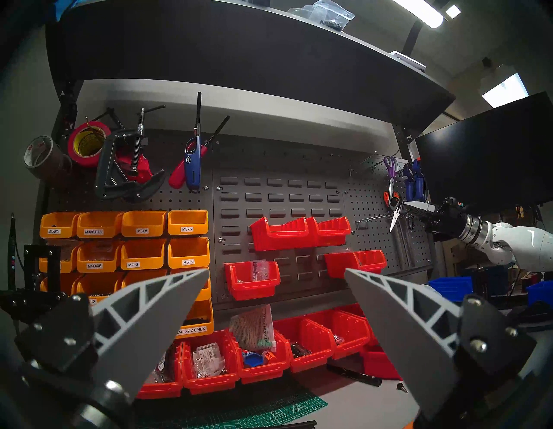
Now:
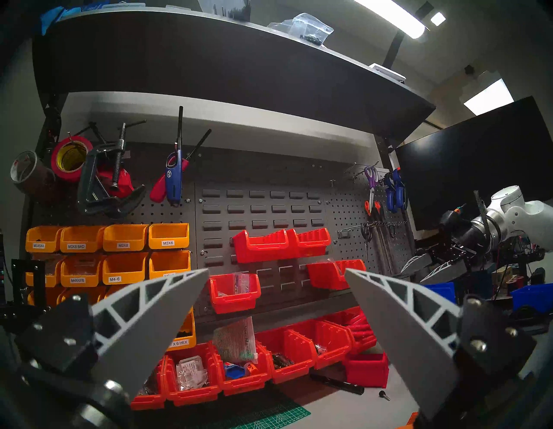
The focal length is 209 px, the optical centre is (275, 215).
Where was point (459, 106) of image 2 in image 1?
[477, 98]
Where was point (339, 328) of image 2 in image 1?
[357, 319]
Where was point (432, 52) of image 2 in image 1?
[449, 43]
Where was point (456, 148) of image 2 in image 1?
[477, 139]
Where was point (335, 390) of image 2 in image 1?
[352, 381]
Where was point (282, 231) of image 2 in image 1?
[301, 219]
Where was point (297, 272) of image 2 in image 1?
[314, 261]
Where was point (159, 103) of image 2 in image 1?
[176, 90]
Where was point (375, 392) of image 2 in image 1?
[393, 384]
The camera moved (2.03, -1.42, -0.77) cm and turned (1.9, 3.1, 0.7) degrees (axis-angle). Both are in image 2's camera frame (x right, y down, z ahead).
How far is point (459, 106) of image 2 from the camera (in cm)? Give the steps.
In image 1: (477, 98)
Lens distortion: too large to triangulate
Depth by eye ≈ 143.5 cm
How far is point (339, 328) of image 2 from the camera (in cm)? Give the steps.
In image 1: (357, 319)
Lens distortion: small
Without the rotation = (357, 319) rotated by (-1.9, -3.1, -0.7) degrees = (347, 325)
Shift in x = 347 − 339 = 8 px, too small to triangulate
Depth by eye ≈ 50.8 cm
